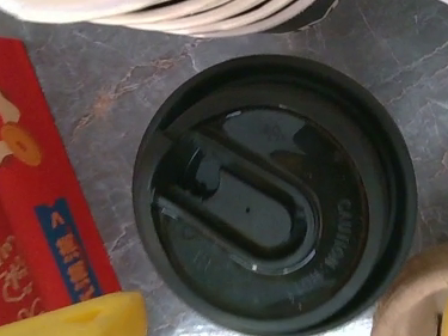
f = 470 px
What's the left-right separation from the fingertips to the black lid at pixel column 274, row 190?
=> left 0.6 cm
2 cm forward along the gripper axis — would that still leave it short of the black lid at pixel column 274, row 190?
A. Yes
B. No
=> A
